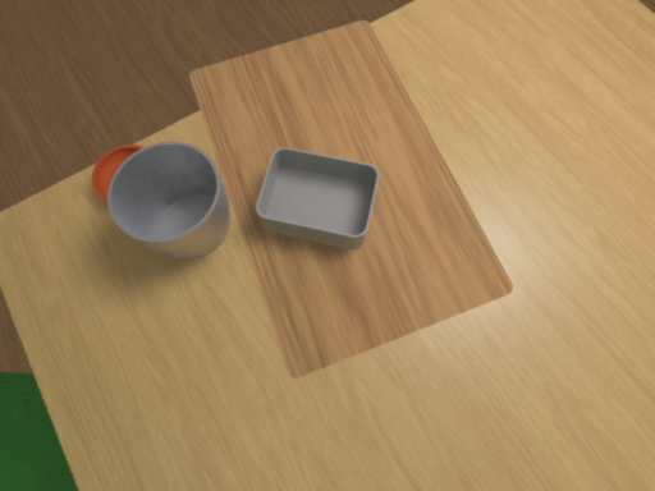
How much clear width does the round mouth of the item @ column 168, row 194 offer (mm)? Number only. 80
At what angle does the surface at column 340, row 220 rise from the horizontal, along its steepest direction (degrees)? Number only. 0
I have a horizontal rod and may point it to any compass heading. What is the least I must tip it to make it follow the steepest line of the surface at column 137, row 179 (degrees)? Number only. 86
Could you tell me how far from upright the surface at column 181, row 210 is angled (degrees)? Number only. 90
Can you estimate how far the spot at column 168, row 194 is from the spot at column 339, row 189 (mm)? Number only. 158
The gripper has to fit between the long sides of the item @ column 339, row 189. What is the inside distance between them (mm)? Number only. 68
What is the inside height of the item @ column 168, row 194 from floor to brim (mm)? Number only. 69
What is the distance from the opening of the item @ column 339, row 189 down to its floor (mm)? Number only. 31
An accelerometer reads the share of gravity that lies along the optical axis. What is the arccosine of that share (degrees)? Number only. 20
